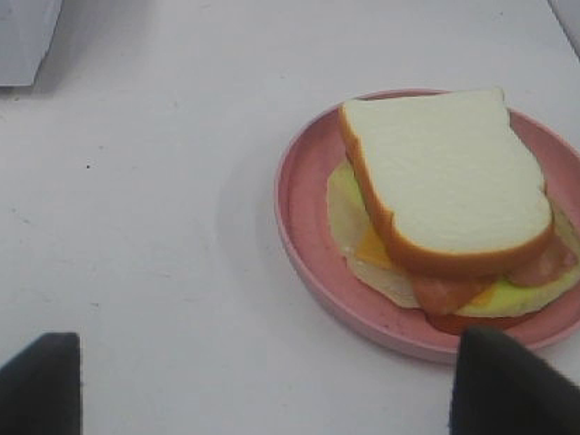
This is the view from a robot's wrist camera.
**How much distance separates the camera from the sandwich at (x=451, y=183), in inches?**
16.1

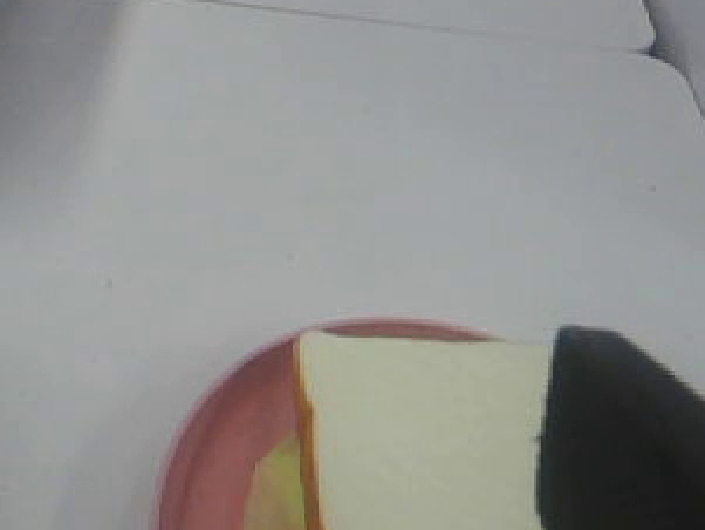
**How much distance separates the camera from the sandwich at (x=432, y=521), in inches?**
15.7

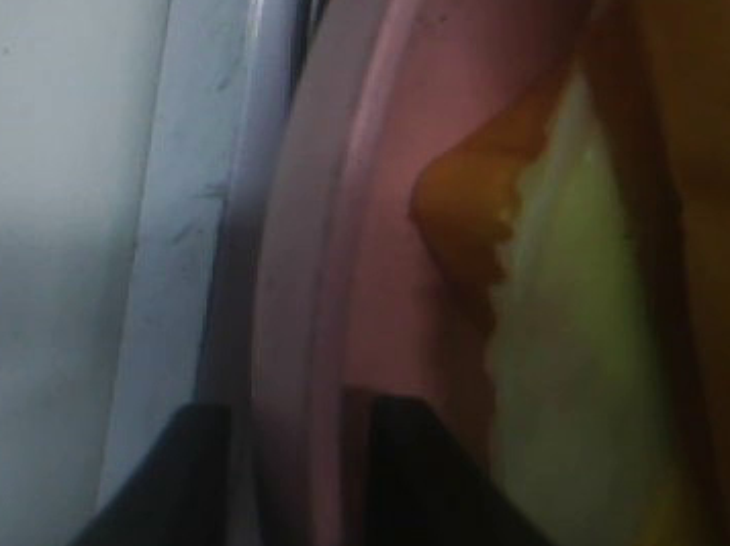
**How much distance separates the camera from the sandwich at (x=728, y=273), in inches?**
4.6

